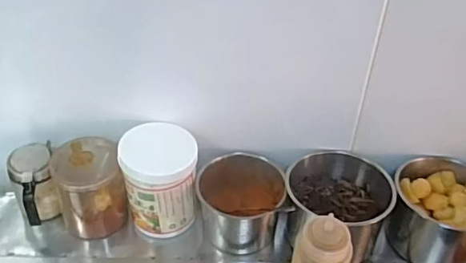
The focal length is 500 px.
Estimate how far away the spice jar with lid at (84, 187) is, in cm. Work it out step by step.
Edges: (78, 138), (101, 238)
Actual size ~ 16.3 cm
Size in the image = sqrt((101 - 78)**2 + (238 - 138)**2) = 103 px
Distance from the camera = focal length * actual size / size in the image = 500 * 16.3 / 103 = 79.1 cm
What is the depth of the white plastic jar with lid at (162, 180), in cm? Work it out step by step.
Edges: (157, 122), (157, 237)
Actual size ~ 18.0 cm
Size in the image = 237 - 122 = 115 px
Distance from the camera = focal length * actual size / size in the image = 500 * 18.0 / 115 = 78.3 cm
